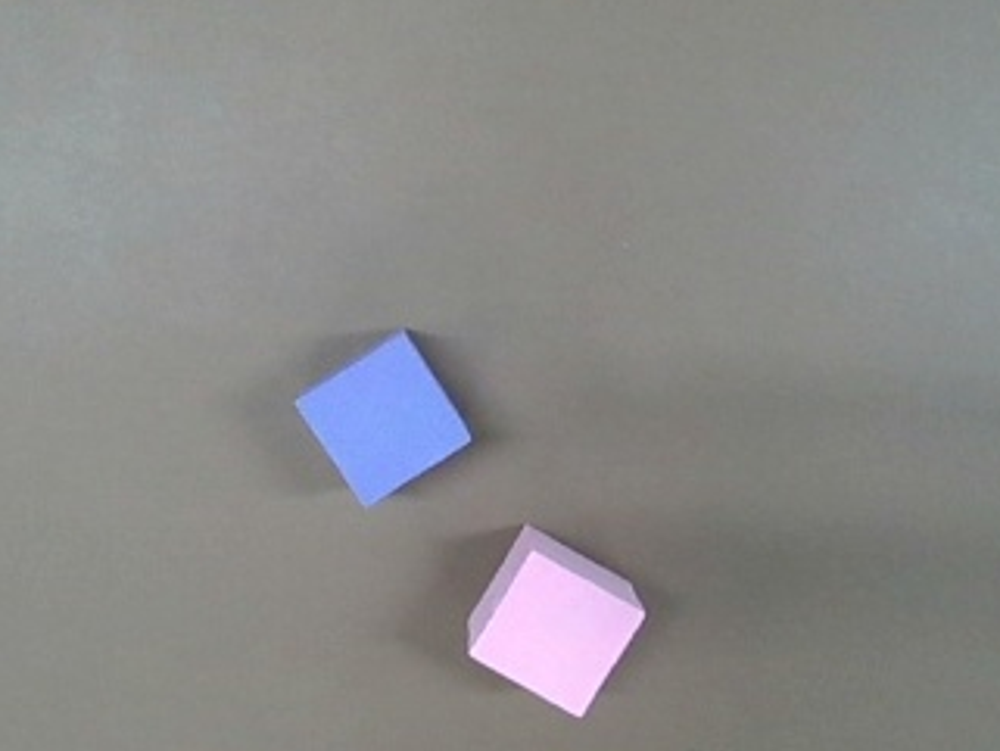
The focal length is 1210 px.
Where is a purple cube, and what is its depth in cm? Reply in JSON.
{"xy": [559, 618], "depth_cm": 57.2}
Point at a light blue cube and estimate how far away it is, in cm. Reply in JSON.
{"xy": [378, 416], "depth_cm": 56.4}
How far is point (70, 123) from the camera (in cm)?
61.3
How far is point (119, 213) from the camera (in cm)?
61.7
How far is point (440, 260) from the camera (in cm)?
61.9
